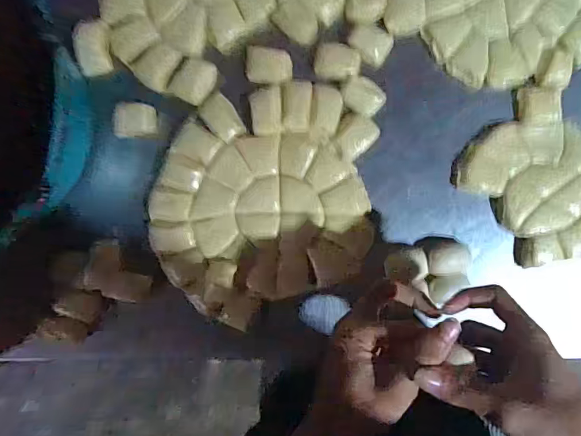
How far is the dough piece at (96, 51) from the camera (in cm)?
42.4
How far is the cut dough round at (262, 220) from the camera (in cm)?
44.5
